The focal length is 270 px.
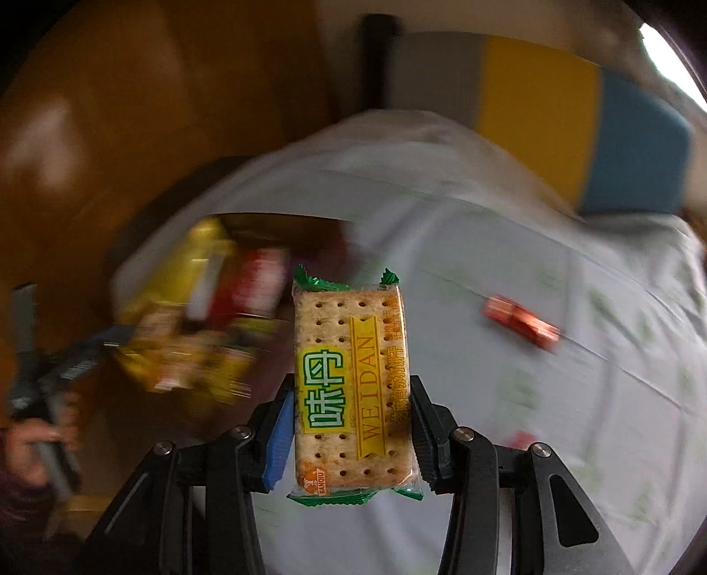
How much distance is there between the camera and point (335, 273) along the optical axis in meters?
0.310

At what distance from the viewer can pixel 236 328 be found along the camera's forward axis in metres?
0.272

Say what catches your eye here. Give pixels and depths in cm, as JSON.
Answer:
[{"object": "green-edged cracker packet", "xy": [351, 385], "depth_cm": 10.3}, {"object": "tin", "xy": [186, 283], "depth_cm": 37.4}]

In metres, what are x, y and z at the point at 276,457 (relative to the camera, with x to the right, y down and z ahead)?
(-0.023, 0.046, 0.074)

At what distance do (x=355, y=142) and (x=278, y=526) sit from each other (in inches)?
30.37

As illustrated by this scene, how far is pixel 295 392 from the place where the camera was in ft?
0.336

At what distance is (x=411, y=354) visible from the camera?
25.7 centimetres

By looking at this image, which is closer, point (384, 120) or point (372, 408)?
point (372, 408)

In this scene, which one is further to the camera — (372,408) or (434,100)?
(434,100)

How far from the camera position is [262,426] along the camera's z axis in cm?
8.0

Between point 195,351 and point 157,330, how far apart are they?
0.094m

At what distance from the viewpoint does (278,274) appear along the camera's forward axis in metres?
0.306

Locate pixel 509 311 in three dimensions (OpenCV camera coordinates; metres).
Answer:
(0.169, 0.002, 0.255)

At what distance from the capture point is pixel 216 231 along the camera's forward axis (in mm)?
407

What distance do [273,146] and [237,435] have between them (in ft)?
4.323

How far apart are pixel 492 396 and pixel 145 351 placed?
407mm

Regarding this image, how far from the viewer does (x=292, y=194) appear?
472mm

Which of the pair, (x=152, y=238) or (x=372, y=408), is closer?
(x=372, y=408)
